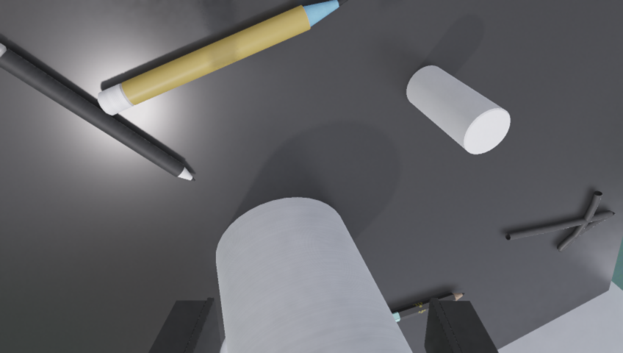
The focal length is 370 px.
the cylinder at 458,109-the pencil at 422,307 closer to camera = the cylinder
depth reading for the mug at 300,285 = 173 millimeters
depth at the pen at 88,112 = 154 millimeters
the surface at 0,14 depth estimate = 133 millimeters
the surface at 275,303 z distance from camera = 170 millimeters
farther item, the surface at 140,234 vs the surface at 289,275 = the surface at 140,234
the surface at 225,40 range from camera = 154 millimeters
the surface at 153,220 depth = 205 millimeters
